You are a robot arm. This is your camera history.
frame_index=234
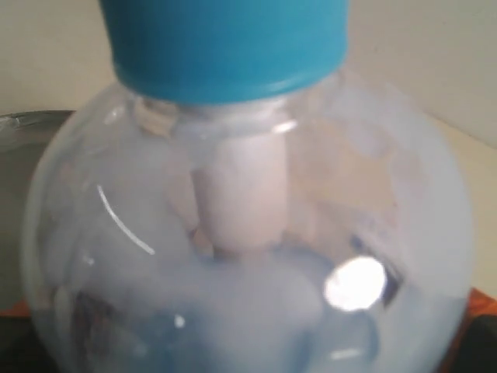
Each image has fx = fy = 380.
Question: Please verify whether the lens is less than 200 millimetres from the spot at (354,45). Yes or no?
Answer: no

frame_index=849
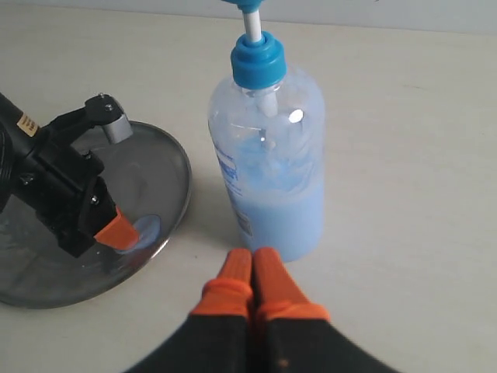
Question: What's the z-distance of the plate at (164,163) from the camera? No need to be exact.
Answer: It's 482 millimetres away.

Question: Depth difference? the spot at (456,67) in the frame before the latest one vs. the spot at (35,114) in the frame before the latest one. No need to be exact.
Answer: by 73 millimetres

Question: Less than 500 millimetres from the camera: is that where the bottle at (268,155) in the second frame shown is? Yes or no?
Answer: yes

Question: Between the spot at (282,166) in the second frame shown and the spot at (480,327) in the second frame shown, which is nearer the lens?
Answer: The spot at (282,166) in the second frame shown, I think.

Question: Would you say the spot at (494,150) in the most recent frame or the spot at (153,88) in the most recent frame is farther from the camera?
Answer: The spot at (153,88) in the most recent frame, I'd say.

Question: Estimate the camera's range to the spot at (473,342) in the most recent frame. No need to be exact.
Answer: Somewhere near 316 millimetres.

